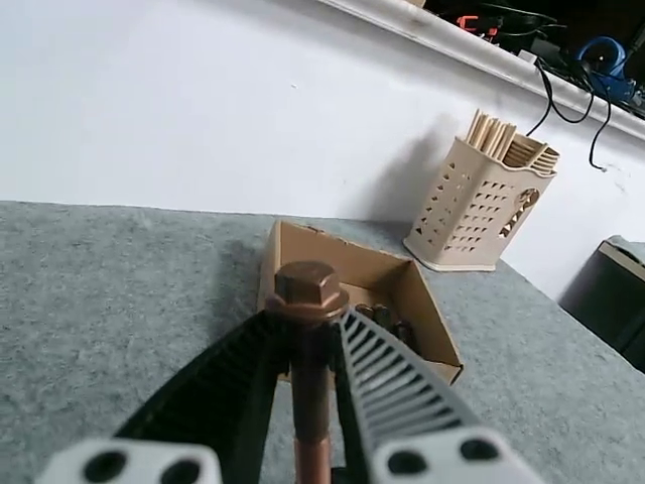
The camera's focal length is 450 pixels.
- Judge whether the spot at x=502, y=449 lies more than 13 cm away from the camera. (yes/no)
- No.
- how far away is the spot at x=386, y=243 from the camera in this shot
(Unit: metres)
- 0.604 m.
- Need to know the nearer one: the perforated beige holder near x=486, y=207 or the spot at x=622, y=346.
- The perforated beige holder near x=486, y=207.
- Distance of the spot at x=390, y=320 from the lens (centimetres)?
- 42.1 cm.
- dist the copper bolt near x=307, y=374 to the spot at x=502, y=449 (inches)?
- 2.2 in.
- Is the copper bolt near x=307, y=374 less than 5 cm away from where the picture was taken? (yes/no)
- No.
